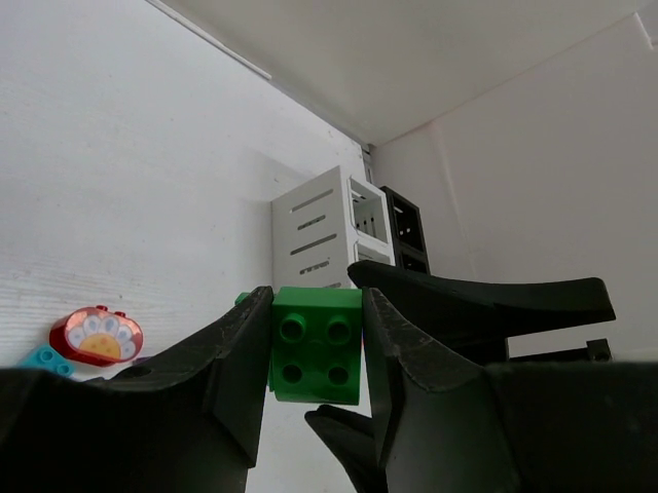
Question: Depth of the spot at (618, 87) from the viewer? [cm] Format: JSON
Answer: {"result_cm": 66.1}

Question: Can you tell how far the spot at (588, 310) is from the camera? [cm] Format: JSON
Answer: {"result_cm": 18.0}

Question: What's the extra depth of the spot at (485, 20) beyond the studded green lego located at (316, 354)? [cm] Format: JSON
Answer: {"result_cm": 49.7}

Question: camera distance: the spot at (312, 432) less than the spot at (589, 83)? Format: JSON
Answer: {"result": true}

Question: Find which of the spot at (387, 334) and the spot at (623, 309) lies farther from the camera. Format: JSON
Answer: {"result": "spot at (623, 309)"}

Question: Distance of the studded green lego located at (316, 354) relative to the spot at (485, 20)? [cm] Format: JSON
Answer: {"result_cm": 69.0}

